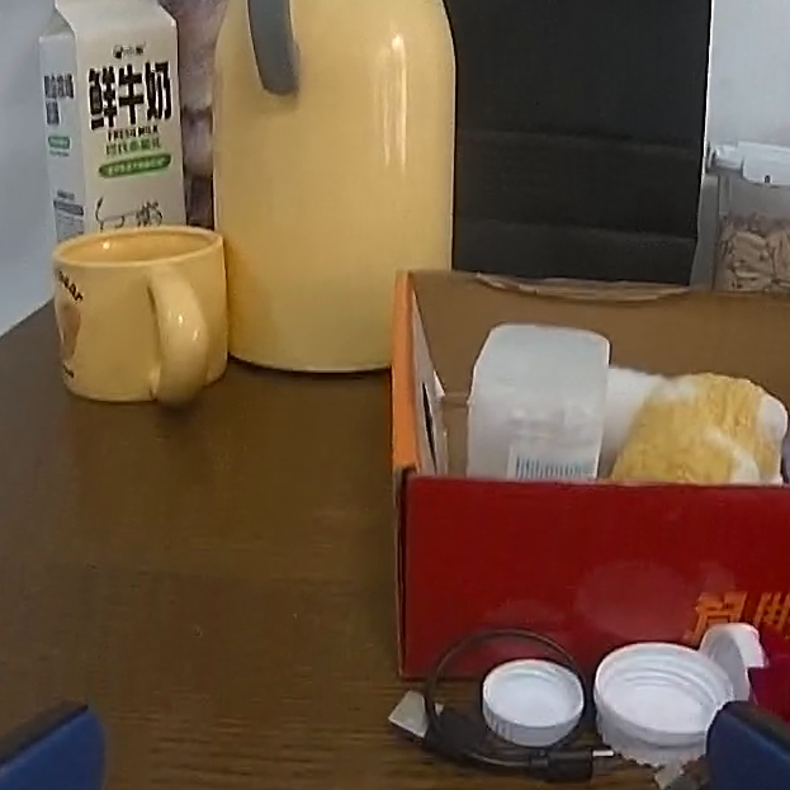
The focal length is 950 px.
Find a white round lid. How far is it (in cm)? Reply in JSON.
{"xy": [529, 696], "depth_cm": 26.3}
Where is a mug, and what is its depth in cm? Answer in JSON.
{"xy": [142, 313], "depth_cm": 45.7}
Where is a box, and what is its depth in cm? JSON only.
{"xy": [600, 566], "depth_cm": 26.4}
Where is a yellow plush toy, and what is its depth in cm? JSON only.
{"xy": [699, 427], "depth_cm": 32.8}
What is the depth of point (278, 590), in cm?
33.2
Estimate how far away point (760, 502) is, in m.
0.254
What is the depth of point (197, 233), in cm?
52.1
